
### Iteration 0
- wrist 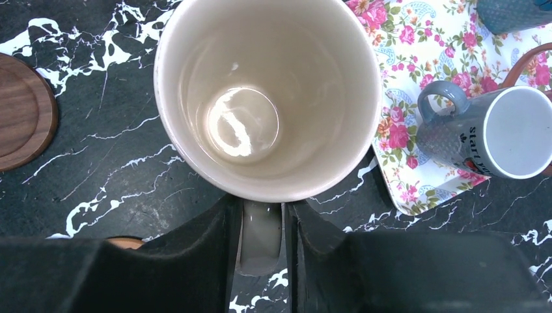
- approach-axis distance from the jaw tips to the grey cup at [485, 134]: 58 mm
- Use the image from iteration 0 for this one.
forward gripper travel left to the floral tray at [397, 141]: 112 mm

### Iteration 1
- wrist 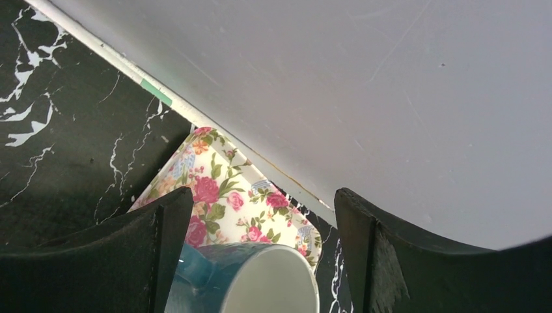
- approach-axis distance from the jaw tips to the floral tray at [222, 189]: 68 mm
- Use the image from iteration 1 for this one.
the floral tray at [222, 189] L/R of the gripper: left
